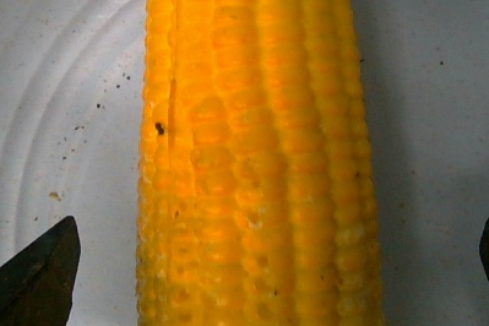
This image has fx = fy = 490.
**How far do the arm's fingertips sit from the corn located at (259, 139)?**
Approx. 0.03 meters.

